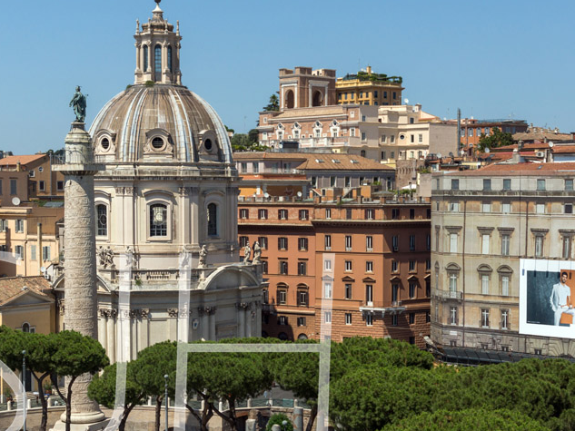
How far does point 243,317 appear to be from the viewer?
224 ft

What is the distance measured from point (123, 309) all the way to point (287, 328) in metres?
16.5

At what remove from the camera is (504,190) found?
68.4 m

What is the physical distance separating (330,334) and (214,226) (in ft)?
40.0

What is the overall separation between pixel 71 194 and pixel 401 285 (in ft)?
96.1

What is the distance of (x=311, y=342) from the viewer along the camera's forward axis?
49322 mm

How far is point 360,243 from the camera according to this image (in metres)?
75.6

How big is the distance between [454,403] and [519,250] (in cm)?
2950

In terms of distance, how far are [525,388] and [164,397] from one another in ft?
48.6

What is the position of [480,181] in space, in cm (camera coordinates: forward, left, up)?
(6942, -1080, 188)

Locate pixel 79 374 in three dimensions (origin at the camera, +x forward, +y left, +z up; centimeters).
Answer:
(4875, 807, -618)

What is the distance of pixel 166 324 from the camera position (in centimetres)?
6515

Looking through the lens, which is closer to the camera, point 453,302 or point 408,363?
point 408,363

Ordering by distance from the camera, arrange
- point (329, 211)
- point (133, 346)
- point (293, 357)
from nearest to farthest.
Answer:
1. point (293, 357)
2. point (133, 346)
3. point (329, 211)

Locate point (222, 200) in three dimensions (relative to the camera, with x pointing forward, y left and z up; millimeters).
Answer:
(68287, 3559, 790)

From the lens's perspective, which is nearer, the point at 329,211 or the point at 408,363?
the point at 408,363

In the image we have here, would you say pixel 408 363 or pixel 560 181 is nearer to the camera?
pixel 408 363

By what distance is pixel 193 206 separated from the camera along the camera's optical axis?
218 feet

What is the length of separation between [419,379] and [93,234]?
55.0 feet

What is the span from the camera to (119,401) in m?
48.0

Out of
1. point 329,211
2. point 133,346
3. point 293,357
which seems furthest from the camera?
point 329,211

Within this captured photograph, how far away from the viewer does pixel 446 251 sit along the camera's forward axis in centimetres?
7086

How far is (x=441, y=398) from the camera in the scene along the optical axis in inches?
1575
